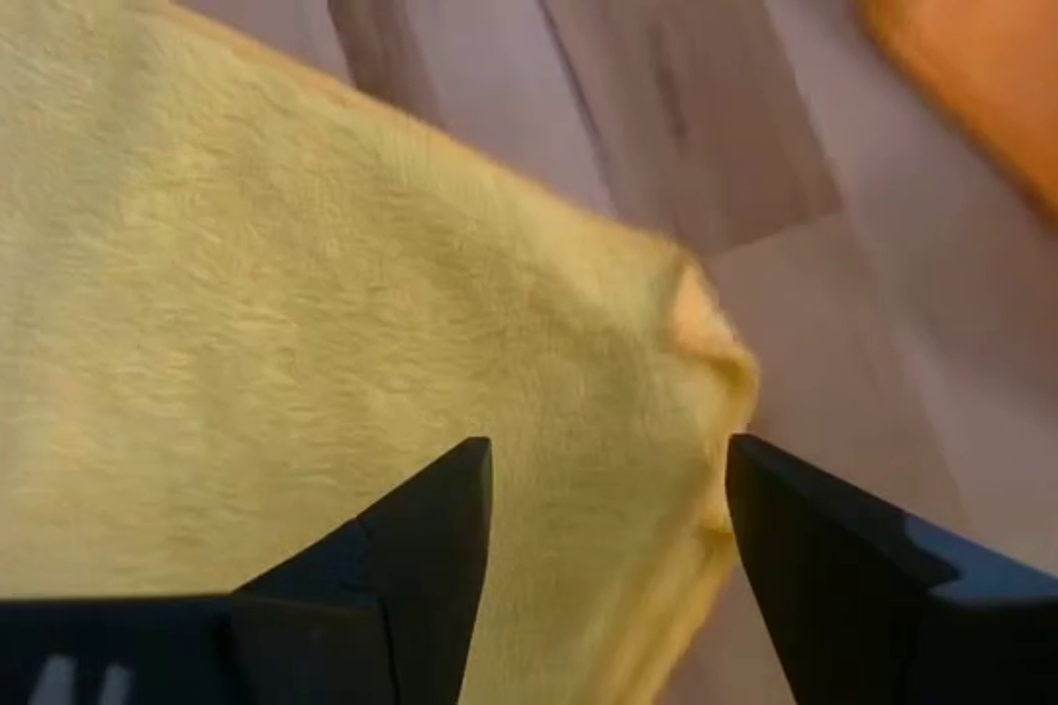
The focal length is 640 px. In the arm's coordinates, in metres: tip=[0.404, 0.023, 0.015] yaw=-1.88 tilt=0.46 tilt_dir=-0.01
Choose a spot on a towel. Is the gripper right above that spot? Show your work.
Towel: pixel (255, 296)
Spot straight below the gripper: (622, 454)
Gap right in the picture: about -0.079 m
Gap up in the picture: about 0.034 m
Picture right, in the arm's axes = (cos(yaw), sin(yaw)) = (cos(-1.88), sin(-1.88)) = (-0.304, -0.953)
Picture up, in the arm's axes = (-sin(yaw), cos(yaw)) = (0.953, -0.304)
Move = gap right * picture right + gap up * picture up = -0.079 * (-0.304, -0.953) + 0.034 * (0.953, -0.304) = (0.056, 0.065) m
Target = tip + move = (0.404, 0.023) + (0.056, 0.065) = (0.460, 0.088) m
Distance to move = sqrt(0.056^2 + 0.065^2) = 0.086 m
Lined up (within 0.02 m)? 0.086 >= 0.02, so no
